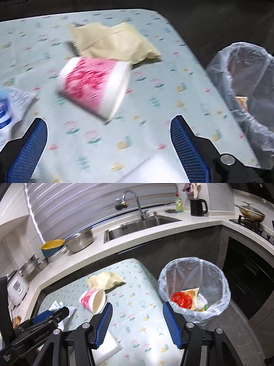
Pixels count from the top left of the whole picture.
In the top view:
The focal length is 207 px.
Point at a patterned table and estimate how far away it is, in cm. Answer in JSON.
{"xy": [140, 141], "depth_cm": 25.0}
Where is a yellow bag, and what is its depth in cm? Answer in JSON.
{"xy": [115, 43], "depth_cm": 30.8}
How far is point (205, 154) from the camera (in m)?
0.08
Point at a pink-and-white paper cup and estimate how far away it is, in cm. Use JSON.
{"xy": [95, 85], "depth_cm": 25.7}
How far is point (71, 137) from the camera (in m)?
0.25
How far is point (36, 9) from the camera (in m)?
0.47
